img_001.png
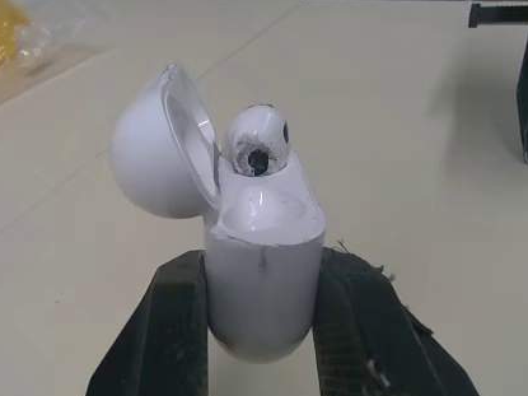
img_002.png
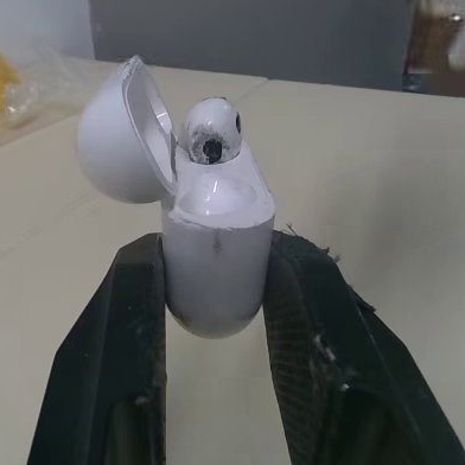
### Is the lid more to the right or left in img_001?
Left

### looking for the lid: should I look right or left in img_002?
Left

